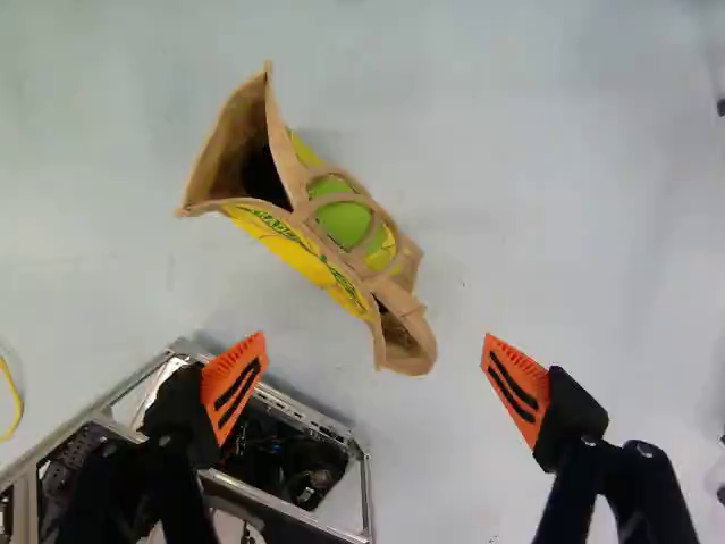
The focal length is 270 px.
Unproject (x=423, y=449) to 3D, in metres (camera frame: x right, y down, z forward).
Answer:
(0.189, 0.549, 0.813)

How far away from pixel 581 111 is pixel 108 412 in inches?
45.15

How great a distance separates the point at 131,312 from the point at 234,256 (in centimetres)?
30.4

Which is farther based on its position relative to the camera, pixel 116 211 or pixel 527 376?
pixel 116 211

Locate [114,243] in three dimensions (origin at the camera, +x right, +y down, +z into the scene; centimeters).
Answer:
(-59.2, -6.7, 66.4)

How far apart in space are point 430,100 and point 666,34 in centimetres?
63.9

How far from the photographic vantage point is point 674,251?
0.724 metres

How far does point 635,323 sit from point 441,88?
0.867 metres

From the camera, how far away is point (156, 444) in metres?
0.102

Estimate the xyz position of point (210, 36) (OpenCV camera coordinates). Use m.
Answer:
(-0.322, -0.497, 0.593)

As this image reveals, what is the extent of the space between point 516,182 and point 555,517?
0.742m

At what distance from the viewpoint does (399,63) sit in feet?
2.013

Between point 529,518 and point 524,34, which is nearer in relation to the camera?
point 524,34

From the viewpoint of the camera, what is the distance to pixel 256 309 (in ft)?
2.323

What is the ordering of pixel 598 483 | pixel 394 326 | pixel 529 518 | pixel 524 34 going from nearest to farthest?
pixel 598 483
pixel 394 326
pixel 524 34
pixel 529 518

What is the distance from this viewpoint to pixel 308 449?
2.161ft

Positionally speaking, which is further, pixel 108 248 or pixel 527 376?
pixel 108 248

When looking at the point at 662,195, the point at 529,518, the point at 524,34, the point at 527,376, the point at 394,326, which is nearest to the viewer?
the point at 527,376

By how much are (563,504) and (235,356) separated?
6.18 inches

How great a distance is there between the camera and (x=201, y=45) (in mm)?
595

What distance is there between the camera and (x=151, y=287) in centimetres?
68.8

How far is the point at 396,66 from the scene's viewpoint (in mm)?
615

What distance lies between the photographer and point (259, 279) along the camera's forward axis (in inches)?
27.32
